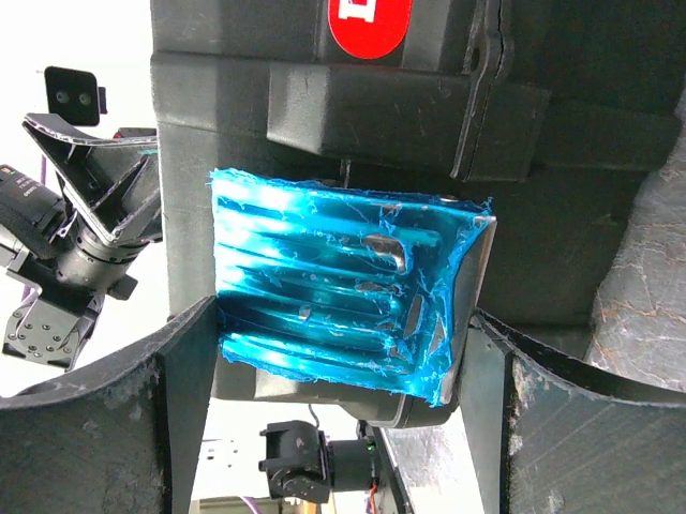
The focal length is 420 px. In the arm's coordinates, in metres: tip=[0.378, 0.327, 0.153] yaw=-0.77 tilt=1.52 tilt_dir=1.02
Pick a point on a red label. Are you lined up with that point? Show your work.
Red label: pixel (368, 27)
Spot straight below the gripper: (657, 328)
Offset right in the picture ~ 0.065 m (measured in the arm's xy plane; from this camera angle, the point appears left of the landing spot)
Offset up in the picture ~ 0.061 m
Picture right, in the arm's axes = (cos(yaw), sin(yaw)) = (cos(-0.77), sin(-0.77)) = (0.718, -0.696)
Picture up, in the arm's axes = (-sin(yaw), cos(yaw)) = (0.696, 0.718)
Move = offset right * picture right + offset up * picture up = 0.065 * (0.718, -0.696) + 0.061 * (0.696, 0.718) = (0.089, -0.001) m
New position = tip + move = (0.378, 0.327) + (0.089, -0.001) = (0.467, 0.326) m
Length of the move = sqrt(0.089**2 + (-0.001)**2) = 0.089 m
Lined up (within 0.02 m)? 0.089 >= 0.02, so no
